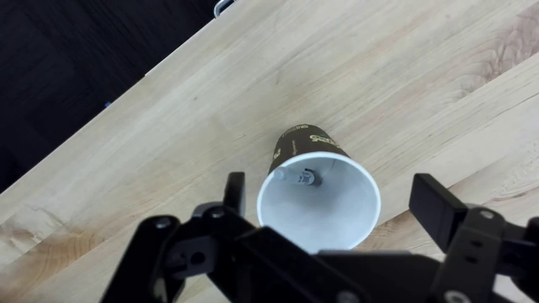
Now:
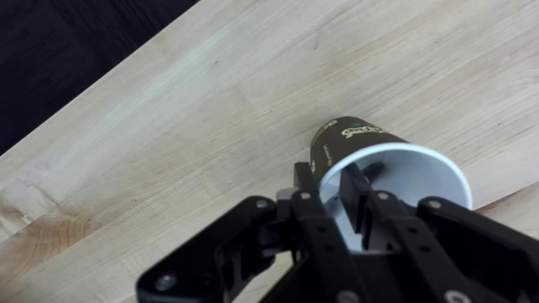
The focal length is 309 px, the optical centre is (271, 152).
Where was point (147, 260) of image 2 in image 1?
hidden
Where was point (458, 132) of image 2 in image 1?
[398, 143]
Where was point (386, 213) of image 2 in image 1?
on the gripper
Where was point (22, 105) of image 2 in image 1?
[3, 119]
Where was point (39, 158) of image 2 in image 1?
[45, 185]
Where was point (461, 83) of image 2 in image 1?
[397, 105]
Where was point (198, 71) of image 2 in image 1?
[181, 106]
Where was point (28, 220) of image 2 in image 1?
[38, 240]
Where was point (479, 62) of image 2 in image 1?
[409, 88]
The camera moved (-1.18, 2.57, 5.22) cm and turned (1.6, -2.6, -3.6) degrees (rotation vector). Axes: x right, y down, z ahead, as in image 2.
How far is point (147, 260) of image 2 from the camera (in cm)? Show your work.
Match in image 1: hidden, so can't triangulate
Estimated depth ≈ 32.9 cm
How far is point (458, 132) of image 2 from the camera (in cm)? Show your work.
Match in image 1: (398, 143)
Lens distortion: small
With the camera's turn undone = (398, 143) rotated by (-1.6, 2.6, 3.6) degrees = (415, 160)
Shift in x = 415 − 458 = -43 px
Pixels from centre = 415 − 271 = 144 px
Depth = (focal length × move right − pixels from centre × move ahead) ÷ shift = (309 × (-1.18) − 144 × 5.22) ÷ (-43) = (-364.62 − 751.68) ÷ (-43) = -1116.3 ÷ (-43) = 26.0 cm
